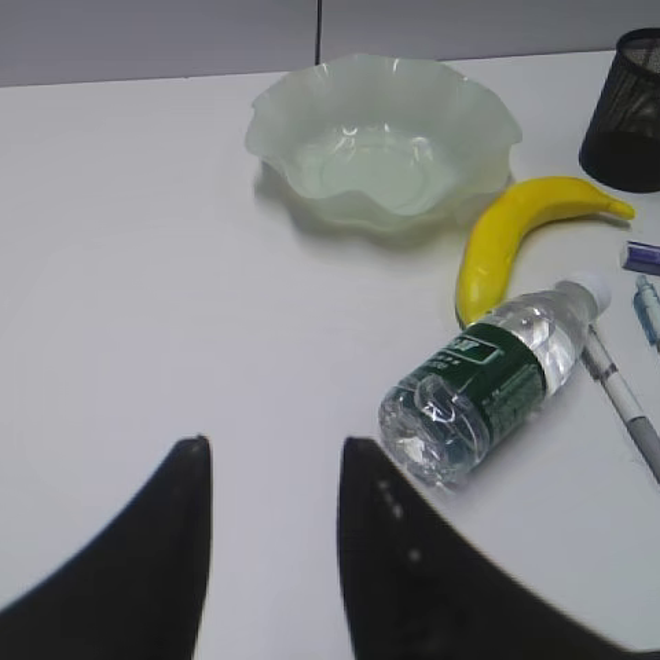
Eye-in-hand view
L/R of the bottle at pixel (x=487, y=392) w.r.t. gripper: Right.
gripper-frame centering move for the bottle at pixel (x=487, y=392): 11 cm right and 9 cm down.
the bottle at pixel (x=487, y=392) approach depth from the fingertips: 21 cm.
